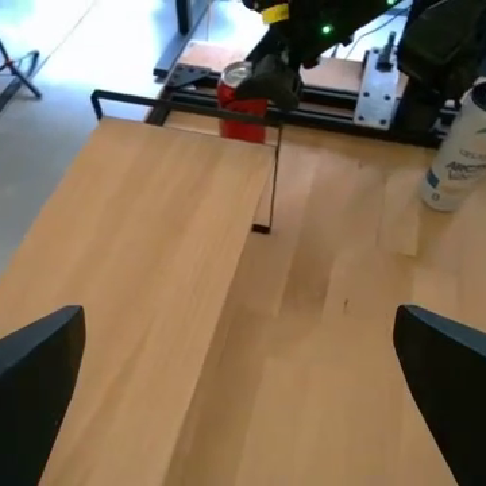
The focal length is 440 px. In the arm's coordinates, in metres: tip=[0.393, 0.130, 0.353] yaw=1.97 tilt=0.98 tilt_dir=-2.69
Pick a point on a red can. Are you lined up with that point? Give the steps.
Red can: pixel (227, 83)
Spot straight below the gripper: below the image
Gap right in the image ~ 0.010 m
Gap up in the image ~ 0.374 m
Image right, in the arm's axes = (cos(yaw), sin(yaw)) = (cos(1.97), sin(1.97)) = (-0.389, 0.921)
Image up, in the arm's axes = (-sin(yaw), cos(yaw)) = (-0.921, -0.389)
Move = gap right * image right + gap up * image up = 0.010 * (-0.389, 0.921) + 0.374 * (-0.921, -0.389) = (-0.348, -0.136) m
Target = tip + move = (0.393, 0.130) + (-0.348, -0.136) = (0.045, -0.006) m
Length of the move = sqrt((-0.348)**2 + (-0.136)**2) = 0.374 m
Lined up (within 0.02 m)? 0.374 >= 0.02, so no
